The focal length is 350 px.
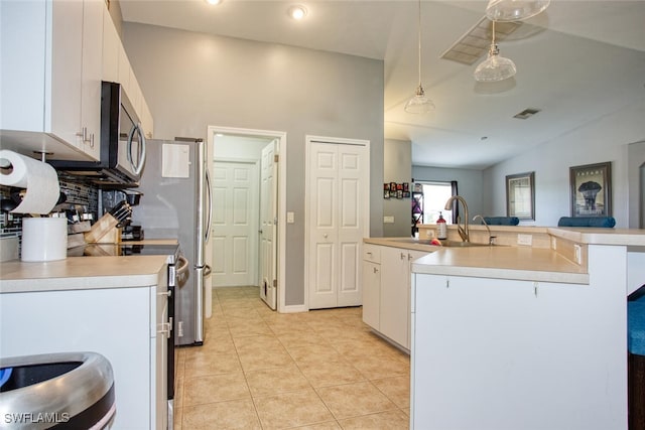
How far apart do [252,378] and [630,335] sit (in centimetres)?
198

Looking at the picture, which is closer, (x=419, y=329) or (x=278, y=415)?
(x=419, y=329)

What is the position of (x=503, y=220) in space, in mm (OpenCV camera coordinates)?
(2796, 78, 5367)

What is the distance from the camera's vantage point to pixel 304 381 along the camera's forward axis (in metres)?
2.24

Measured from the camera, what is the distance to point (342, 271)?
4102 mm

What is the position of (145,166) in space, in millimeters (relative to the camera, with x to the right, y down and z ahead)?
(-1398, -382, 2746)

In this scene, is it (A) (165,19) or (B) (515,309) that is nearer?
(B) (515,309)

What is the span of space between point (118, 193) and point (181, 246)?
2.13 ft

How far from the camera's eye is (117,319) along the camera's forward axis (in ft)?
3.51

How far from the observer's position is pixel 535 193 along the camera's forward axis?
7652 millimetres

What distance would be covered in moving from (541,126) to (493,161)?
212cm

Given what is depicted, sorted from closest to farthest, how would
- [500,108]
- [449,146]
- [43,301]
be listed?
[43,301], [500,108], [449,146]

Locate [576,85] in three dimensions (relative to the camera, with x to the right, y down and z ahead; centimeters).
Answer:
(372, -190, 508)

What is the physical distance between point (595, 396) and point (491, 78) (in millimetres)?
2268

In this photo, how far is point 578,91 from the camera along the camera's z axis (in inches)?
207

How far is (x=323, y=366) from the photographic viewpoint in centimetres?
247

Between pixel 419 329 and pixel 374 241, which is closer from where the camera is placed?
pixel 419 329

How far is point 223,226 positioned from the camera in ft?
17.4

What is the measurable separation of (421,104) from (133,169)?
2301 millimetres

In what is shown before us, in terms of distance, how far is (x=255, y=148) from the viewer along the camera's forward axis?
5.36 metres

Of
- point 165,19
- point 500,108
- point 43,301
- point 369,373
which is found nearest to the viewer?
point 43,301

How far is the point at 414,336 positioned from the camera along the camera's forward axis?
1438mm

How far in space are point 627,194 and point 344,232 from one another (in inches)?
199
